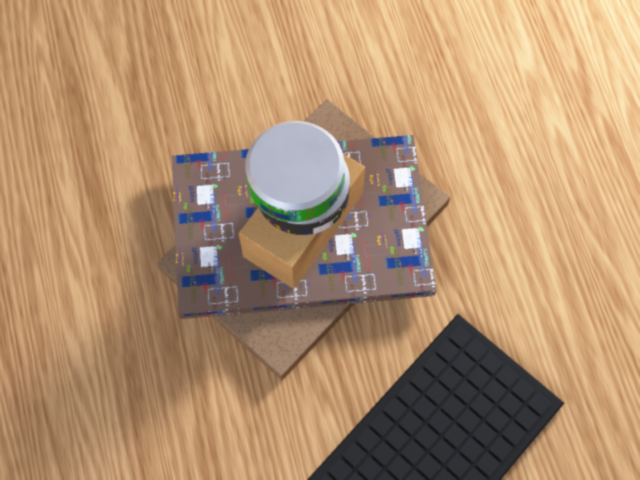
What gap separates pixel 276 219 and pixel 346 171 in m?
0.076

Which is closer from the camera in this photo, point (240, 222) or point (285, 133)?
point (285, 133)

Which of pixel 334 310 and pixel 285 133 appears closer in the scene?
pixel 285 133

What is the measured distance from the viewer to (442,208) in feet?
3.276

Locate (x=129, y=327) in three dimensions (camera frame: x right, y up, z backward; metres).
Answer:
(-0.186, -0.086, -0.964)

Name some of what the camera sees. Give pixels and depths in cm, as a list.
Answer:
- can (295, 171): 84.0 cm

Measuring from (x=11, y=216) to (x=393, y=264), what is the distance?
39.4 cm

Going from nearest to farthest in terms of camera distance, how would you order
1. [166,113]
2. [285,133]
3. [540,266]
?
[285,133]
[540,266]
[166,113]

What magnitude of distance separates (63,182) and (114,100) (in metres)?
0.107

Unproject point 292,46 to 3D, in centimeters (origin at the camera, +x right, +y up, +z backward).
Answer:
(-3.0, 21.2, -108.2)

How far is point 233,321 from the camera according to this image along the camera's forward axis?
94.4 cm

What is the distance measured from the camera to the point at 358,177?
91.8cm

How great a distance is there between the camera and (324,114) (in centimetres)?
102.7

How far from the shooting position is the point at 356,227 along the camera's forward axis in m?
0.963

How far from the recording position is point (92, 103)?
1.057 metres

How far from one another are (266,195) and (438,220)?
0.240m

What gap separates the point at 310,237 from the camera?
893mm

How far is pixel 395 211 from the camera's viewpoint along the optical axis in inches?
38.17
